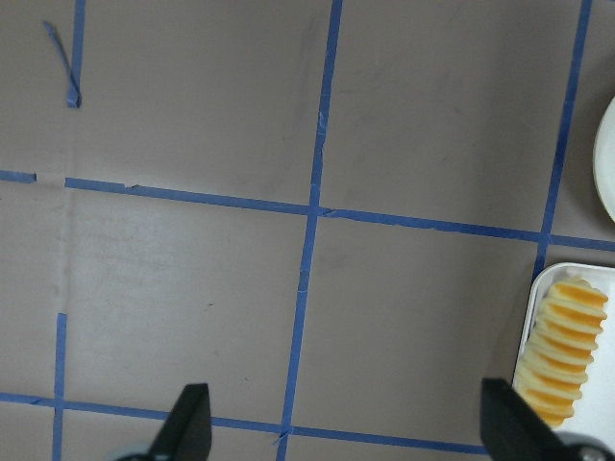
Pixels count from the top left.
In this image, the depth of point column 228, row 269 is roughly 45.6 cm.
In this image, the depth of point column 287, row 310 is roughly 46.3 cm.
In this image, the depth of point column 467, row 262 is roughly 45.6 cm.
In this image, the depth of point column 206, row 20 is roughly 42.3 cm.
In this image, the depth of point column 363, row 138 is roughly 43.9 cm.
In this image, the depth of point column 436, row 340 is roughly 46.8 cm.
